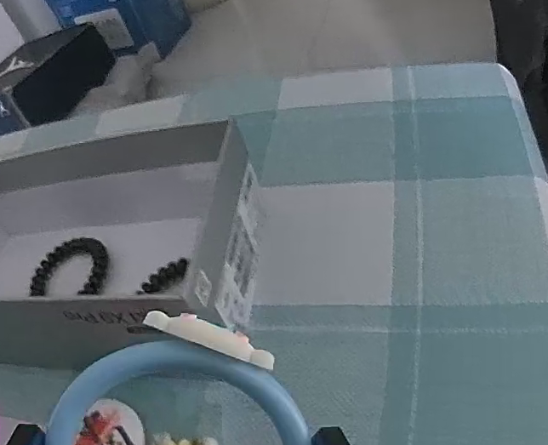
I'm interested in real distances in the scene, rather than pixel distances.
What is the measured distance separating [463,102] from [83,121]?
0.277 m

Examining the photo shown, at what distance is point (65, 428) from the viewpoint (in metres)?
0.098

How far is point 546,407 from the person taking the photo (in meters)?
0.168

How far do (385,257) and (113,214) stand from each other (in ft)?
0.500

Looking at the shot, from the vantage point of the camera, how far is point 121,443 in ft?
0.639

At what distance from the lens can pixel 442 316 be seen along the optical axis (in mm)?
207

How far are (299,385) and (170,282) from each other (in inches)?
3.44

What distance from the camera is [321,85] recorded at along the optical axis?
13.33 inches

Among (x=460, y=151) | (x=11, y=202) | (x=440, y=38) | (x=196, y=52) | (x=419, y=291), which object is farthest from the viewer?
(x=196, y=52)

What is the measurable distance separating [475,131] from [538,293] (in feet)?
0.355

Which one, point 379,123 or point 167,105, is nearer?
point 379,123

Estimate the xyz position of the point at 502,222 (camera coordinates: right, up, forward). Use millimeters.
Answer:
(108, 3, 231)

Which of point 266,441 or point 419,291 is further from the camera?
point 419,291

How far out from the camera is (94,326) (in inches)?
7.53

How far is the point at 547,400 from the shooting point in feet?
0.558

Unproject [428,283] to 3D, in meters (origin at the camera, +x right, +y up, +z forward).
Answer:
(0.067, -0.025, 0.220)

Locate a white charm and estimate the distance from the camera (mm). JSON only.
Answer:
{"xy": [211, 335], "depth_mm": 106}

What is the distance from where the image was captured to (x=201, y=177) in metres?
0.257
